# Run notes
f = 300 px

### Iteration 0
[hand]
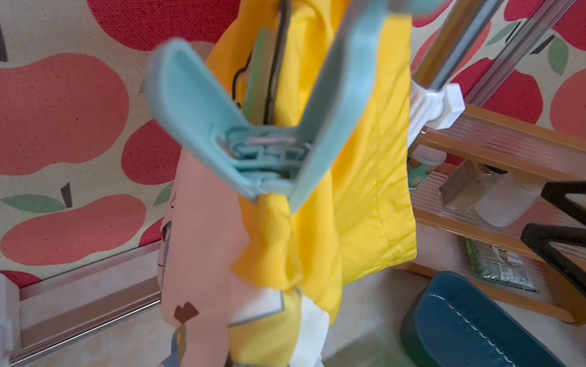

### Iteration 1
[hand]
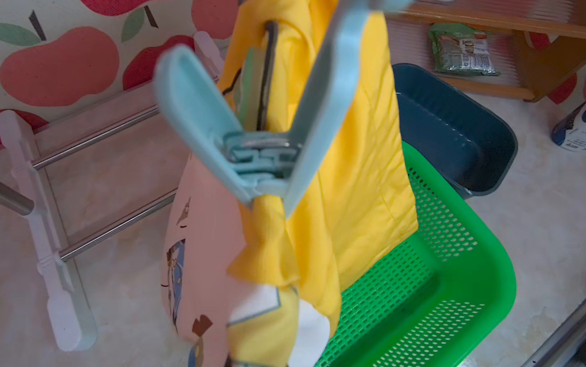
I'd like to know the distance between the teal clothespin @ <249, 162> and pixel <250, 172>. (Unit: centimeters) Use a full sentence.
The real-world distance between the teal clothespin @ <249, 162> and pixel <250, 172> is approximately 0.2 centimetres.

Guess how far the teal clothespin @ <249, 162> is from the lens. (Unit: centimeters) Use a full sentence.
In this image, the depth of the teal clothespin @ <249, 162> is roughly 7.0 centimetres.

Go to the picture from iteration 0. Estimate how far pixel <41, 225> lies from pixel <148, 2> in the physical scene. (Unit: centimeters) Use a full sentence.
The real-world distance between pixel <148, 2> and pixel <41, 225> is approximately 30.5 centimetres.

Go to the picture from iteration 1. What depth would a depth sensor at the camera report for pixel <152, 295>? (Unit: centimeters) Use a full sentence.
The distance between the lens and pixel <152, 295> is 42.9 centimetres.

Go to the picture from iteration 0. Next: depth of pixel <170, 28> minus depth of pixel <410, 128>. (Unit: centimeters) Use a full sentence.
Behind pixel <410, 128>, at a greater camera distance, sits pixel <170, 28>, by 7.8 centimetres.

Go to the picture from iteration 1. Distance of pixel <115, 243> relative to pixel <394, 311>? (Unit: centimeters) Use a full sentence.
The actual distance between pixel <394, 311> and pixel <115, 243> is close to 43.6 centimetres.

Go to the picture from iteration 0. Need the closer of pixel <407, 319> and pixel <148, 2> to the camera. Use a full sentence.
From the camera's viewpoint, the closer of pixel <407, 319> and pixel <148, 2> is pixel <148, 2>.

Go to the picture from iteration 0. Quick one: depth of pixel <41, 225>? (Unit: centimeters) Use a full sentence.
In camera coordinates, pixel <41, 225> has a depth of 36.1 centimetres.

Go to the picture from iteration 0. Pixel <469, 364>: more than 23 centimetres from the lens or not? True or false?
true

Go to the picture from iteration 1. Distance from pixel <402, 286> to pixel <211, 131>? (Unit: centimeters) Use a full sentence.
The Euclidean distance from pixel <211, 131> to pixel <402, 286> measures 49.1 centimetres.

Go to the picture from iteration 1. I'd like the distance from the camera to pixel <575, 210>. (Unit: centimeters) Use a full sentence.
The camera is separated from pixel <575, 210> by 60.0 centimetres.

